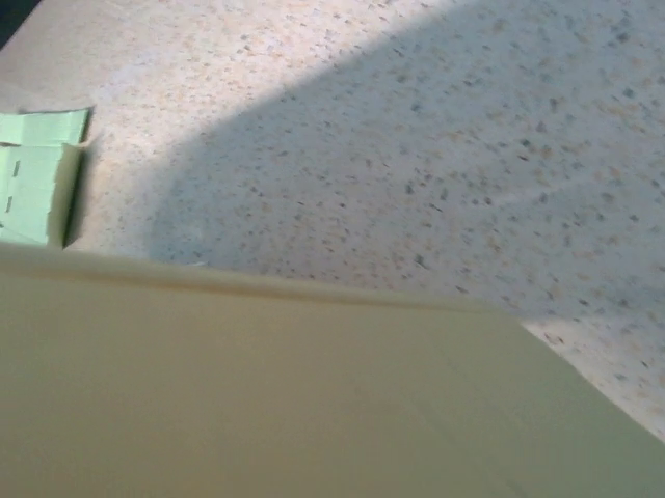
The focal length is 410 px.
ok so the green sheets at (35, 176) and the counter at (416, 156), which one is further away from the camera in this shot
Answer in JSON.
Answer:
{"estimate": "green sheets"}
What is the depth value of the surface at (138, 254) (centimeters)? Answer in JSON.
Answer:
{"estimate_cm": 29.9}
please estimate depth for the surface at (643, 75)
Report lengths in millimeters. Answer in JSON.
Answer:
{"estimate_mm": 130}
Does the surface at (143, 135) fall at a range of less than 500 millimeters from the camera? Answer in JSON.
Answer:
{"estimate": true}
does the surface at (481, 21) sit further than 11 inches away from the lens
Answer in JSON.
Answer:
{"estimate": false}
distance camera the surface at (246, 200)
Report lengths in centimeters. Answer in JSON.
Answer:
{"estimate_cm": 23.6}
